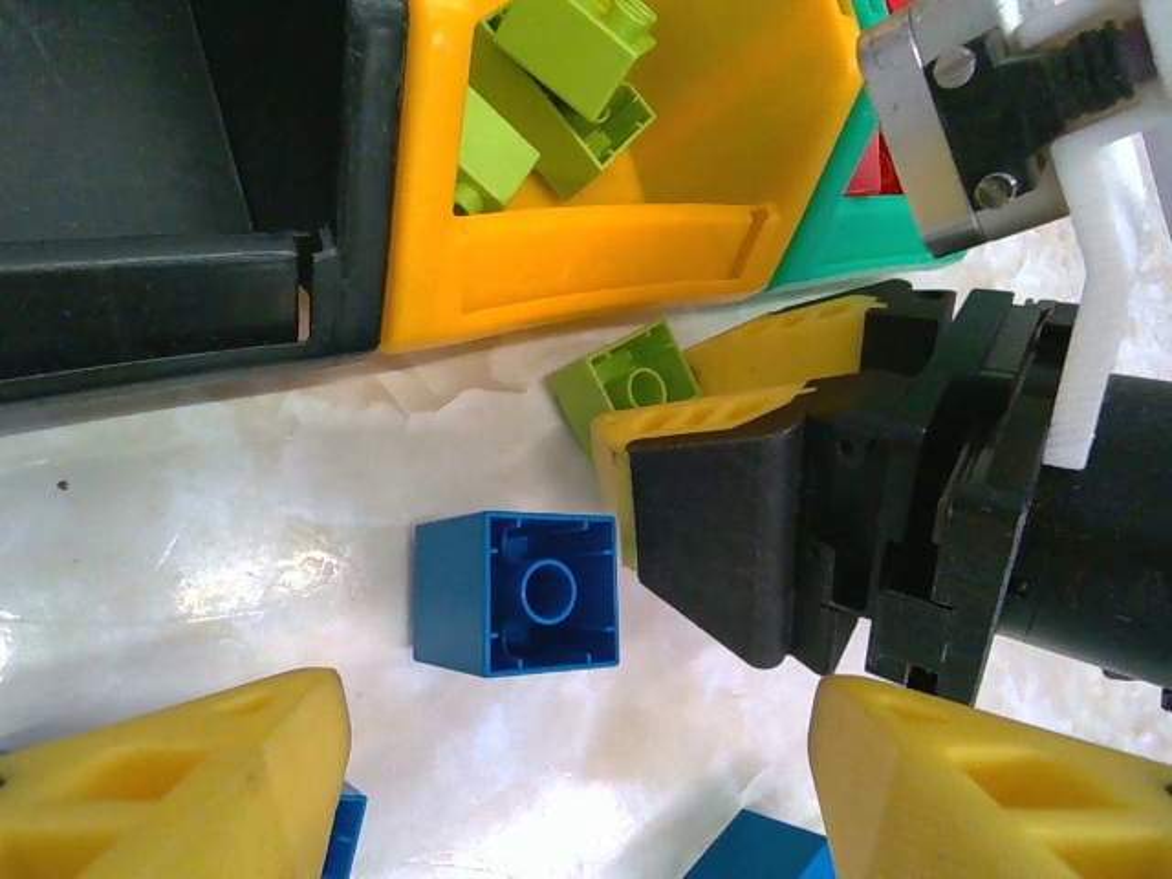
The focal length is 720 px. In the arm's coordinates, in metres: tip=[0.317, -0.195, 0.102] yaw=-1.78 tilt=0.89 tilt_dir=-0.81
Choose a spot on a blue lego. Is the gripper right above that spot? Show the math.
Blue lego: pixel (515, 586)
Spot straight below the gripper: (361, 671)
Gap right in the image: about 0.018 m
Gap up in the image: about 0.018 m
Image right, in the arm's axes = (cos(yaw), sin(yaw)) = (cos(-1.78), sin(-1.78)) = (-0.208, -0.978)
Image up, in the arm's axes = (-sin(yaw), cos(yaw)) = (0.978, -0.208)
Move = gap right * image right + gap up * image up = 0.018 * (-0.208, -0.978) + 0.018 * (0.978, -0.208) = (0.014, -0.021) m
Target = tip + move = (0.317, -0.195) + (0.014, -0.021) = (0.331, -0.216) m
Distance to move = sqrt(0.014^2 + (-0.021)^2) = 0.025 m
Lined up (within 0.02 m)? 0.025 >= 0.02, so no
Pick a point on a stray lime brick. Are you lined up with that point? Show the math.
Stray lime brick: pixel (645, 370)
Spot straight below the gripper: (361, 671)
Gap right in the image: about 0.063 m
Gap up in the image: about 0.077 m
Image right, in the arm's axes = (cos(yaw), sin(yaw)) = (cos(-1.78), sin(-1.78)) = (-0.208, -0.978)
Image up, in the arm's axes = (-sin(yaw), cos(yaw)) = (0.978, -0.208)
Move = gap right * image right + gap up * image up = 0.063 * (-0.208, -0.978) + 0.077 * (0.978, -0.208) = (0.062, -0.078) m
Target = tip + move = (0.317, -0.195) + (0.062, -0.078) = (0.379, -0.273) m
Distance to move = sqrt(0.062^2 + (-0.078)^2) = 0.100 m
Lined up (within 0.02 m)? 0.100 >= 0.02, so no
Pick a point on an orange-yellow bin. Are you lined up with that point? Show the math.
Orange-yellow bin: pixel (751, 83)
Spot straight below the gripper: (361, 671)
Gap right in the image: about 0.074 m
Gap up in the image: about 0.151 m
Image right, in the arm's axes = (cos(yaw), sin(yaw)) = (cos(-1.78), sin(-1.78)) = (-0.208, -0.978)
Image up, in the arm's axes = (-sin(yaw), cos(yaw)) = (0.978, -0.208)
Move = gap right * image right + gap up * image up = 0.074 * (-0.208, -0.978) + 0.151 * (0.978, -0.208) = (0.132, -0.104) m
Target = tip + move = (0.317, -0.195) + (0.132, -0.104) = (0.449, -0.299) m
Distance to move = sqrt(0.132^2 + (-0.104)^2) = 0.168 m
Lined up (within 0.02 m)? 0.168 >= 0.02, so no
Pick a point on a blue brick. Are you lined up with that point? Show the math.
Blue brick: pixel (356, 806)
Spot straight below the gripper: (361, 671)
Gap right in the image: about -0.007 m
Gap up in the image: about -0.024 m
Image right, in the arm's axes = (cos(yaw), sin(yaw)) = (cos(-1.78), sin(-1.78)) = (-0.208, -0.978)
Image up, in the arm's axes = (-sin(yaw), cos(yaw)) = (0.978, -0.208)
Move = gap right * image right + gap up * image up = -0.007 * (-0.208, -0.978) + (-0.024) * (0.978, -0.208) = (-0.022, 0.012) m
Target = tip + move = (0.317, -0.195) + (-0.022, 0.012) = (0.295, -0.183) m
Distance to move = sqrt((-0.022)^2 + 0.012^2) = 0.025 m
Lined up (within 0.02 m)? 0.025 >= 0.02, so no
